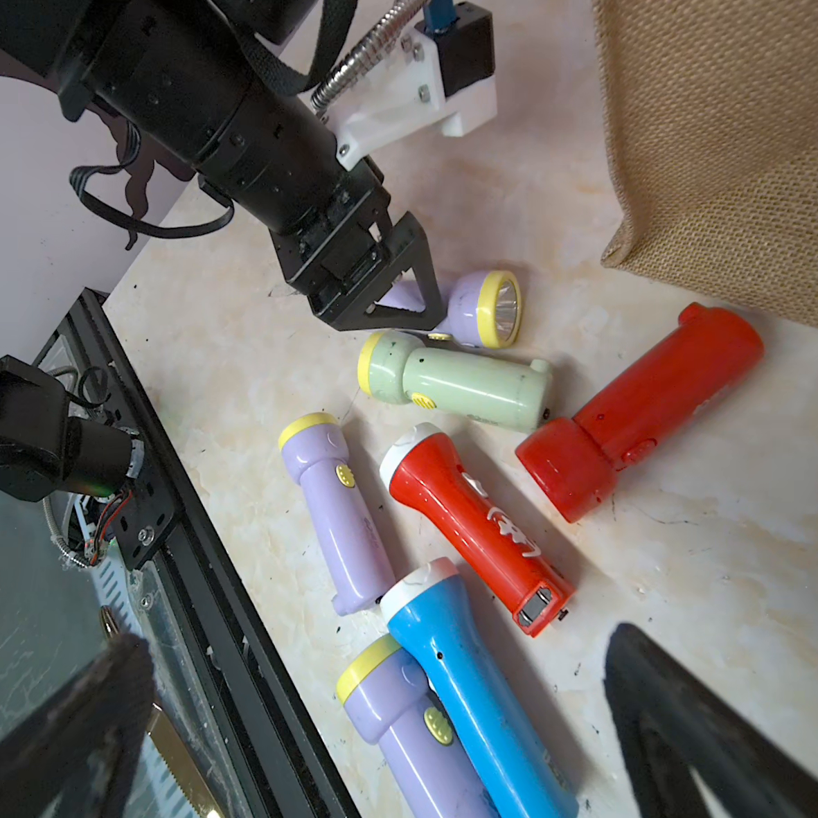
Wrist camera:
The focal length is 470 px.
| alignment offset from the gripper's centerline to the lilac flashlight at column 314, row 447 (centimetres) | 4.5 left, 8.2 down |
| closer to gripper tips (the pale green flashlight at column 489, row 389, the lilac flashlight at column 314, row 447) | pale green flashlight |
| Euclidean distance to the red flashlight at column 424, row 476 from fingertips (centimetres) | 17.1 |
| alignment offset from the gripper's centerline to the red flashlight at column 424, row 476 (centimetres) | 2.5 right, 6.9 down |
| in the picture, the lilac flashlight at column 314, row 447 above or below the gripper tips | above |
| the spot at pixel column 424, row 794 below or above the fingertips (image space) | below |
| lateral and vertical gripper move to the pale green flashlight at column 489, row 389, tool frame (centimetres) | 6.3 right, 3.1 down |
